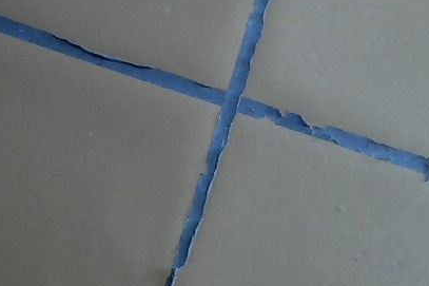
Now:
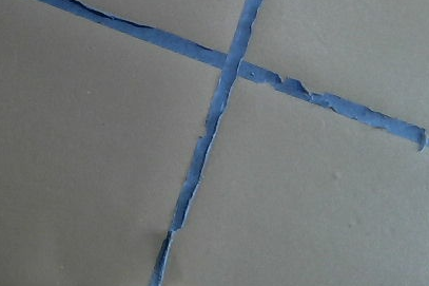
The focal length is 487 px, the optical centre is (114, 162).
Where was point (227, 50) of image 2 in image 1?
[226, 86]
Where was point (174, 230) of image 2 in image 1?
[177, 267]
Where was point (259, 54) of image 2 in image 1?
[259, 89]
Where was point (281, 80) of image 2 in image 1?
[282, 115]
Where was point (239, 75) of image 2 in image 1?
[239, 111]
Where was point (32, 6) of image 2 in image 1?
[34, 52]
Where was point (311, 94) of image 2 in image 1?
[312, 128]
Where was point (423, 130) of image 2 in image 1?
out of view
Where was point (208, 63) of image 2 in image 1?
[207, 101]
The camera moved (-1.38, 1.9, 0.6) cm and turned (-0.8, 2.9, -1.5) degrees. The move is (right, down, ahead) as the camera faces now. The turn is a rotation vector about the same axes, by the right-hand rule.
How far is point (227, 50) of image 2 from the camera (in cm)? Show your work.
Same point in image 1: (226, 86)
Lens distortion: small
With the camera's turn undone = (226, 86) rotated by (0.8, -2.9, 1.5) degrees = (203, 82)
Parallax in y = 82 − 50 = 32 px
Pixels from centre = 82 − 162 = -80 px
Depth = (focal length × move down − pixels from centre × move ahead) / parallax = (487 × 1.9 − (-80) × 0.6) / 32 = (925.3 − (-48)) / 32 = 973.3 / 32 = 30.4 cm
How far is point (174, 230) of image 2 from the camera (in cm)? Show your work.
Same point in image 1: (177, 267)
Lens distortion: small
With the camera's turn undone = (177, 267) rotated by (0.8, -2.9, 1.5) degrees = (149, 261)
Parallax in y = 261 − 230 = 31 px
Pixels from centre = 261 − 162 = 99 px
Depth = (focal length × move down − pixels from centre × move ahead) / parallax = (487 × 1.9 − 99 × 0.6) / 31 = (925.3 − 59.4) / 31 = 865.9 / 31 = 27.9 cm
